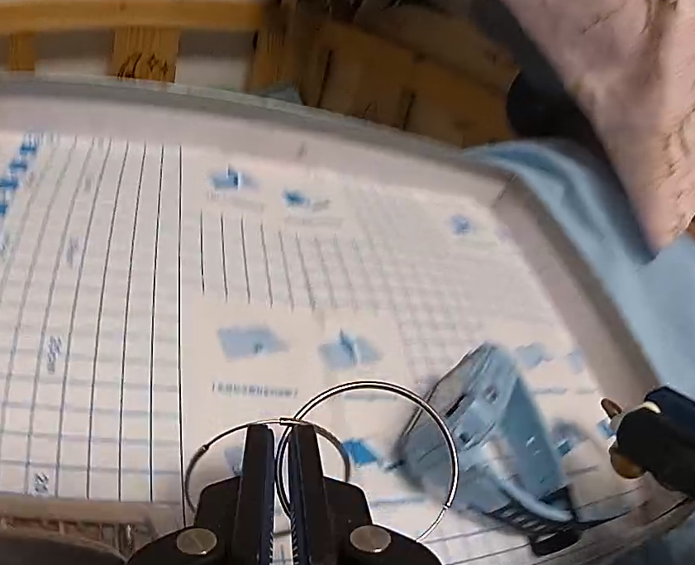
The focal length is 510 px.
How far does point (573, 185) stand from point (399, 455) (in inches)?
11.01

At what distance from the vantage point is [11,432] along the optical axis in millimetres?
127

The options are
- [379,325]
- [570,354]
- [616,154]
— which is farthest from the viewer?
[616,154]

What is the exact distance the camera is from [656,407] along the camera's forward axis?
151 mm

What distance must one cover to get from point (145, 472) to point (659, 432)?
6.54 inches

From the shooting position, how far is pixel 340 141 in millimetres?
298

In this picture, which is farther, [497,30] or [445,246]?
[497,30]

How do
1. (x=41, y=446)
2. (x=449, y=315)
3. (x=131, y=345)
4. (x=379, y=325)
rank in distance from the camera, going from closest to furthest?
(x=41, y=446)
(x=131, y=345)
(x=379, y=325)
(x=449, y=315)

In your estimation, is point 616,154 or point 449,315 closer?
point 449,315

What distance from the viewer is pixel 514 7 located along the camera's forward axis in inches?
16.30

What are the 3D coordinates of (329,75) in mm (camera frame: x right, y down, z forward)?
(-26, -389, 906)

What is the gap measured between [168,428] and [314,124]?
19.8cm

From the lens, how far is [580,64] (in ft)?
1.24

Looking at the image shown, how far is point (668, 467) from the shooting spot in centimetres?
13.4

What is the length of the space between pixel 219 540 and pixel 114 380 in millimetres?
96

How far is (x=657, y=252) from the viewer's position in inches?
12.43

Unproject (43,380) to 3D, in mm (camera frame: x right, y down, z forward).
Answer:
(-99, 31, 143)

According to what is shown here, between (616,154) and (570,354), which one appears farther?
(616,154)

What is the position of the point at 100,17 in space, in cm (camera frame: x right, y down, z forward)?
(-40.7, -46.7, 71.8)

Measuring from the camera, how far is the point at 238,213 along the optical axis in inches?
9.42

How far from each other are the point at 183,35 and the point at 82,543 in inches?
37.10

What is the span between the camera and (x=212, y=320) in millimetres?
189

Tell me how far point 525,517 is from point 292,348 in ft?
0.36
